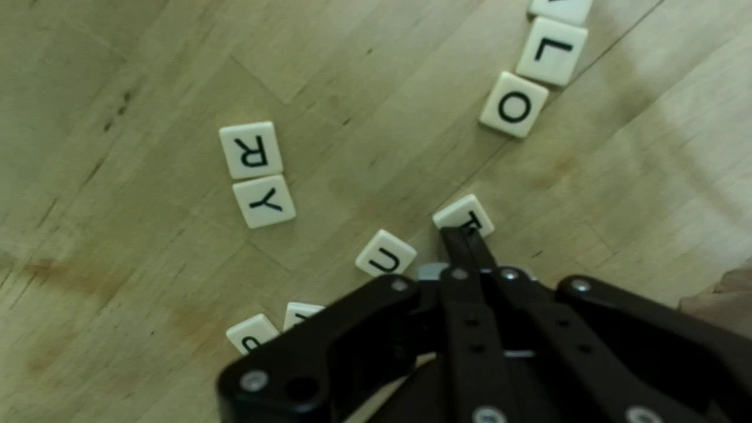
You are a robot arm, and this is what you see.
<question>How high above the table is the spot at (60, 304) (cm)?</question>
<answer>It's 0.0 cm up.</answer>
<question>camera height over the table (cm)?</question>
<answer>The camera is at 15.3 cm.</answer>
